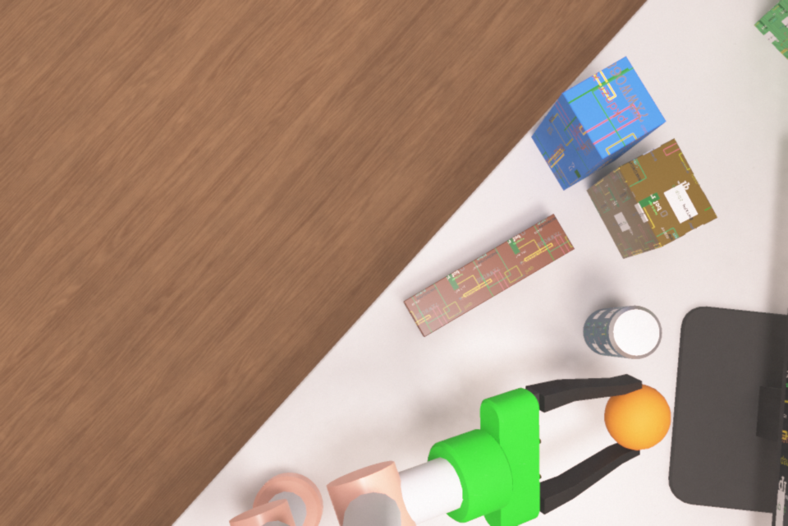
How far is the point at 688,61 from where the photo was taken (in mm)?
1080

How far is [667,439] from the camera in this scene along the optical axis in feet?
3.443

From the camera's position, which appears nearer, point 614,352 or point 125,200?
point 614,352

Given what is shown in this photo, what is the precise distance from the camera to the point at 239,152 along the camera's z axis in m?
1.806

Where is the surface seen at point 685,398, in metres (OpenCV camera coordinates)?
(0.324, 0.150, 1.043)

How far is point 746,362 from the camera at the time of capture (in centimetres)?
104.6

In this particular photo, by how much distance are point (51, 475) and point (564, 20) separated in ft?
4.294

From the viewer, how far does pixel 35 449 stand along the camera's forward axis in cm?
176.5

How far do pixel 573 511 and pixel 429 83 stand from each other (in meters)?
1.001

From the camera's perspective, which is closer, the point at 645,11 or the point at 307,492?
the point at 307,492

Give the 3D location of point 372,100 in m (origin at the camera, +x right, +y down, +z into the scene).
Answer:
(-0.042, -0.313, 1.814)

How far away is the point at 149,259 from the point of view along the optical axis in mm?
1791

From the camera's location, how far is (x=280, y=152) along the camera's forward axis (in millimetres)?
1806

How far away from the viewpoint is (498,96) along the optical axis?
181.4 centimetres

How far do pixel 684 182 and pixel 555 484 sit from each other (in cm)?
32.0

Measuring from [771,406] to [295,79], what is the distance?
112.8cm

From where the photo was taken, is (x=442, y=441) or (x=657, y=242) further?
(x=657, y=242)
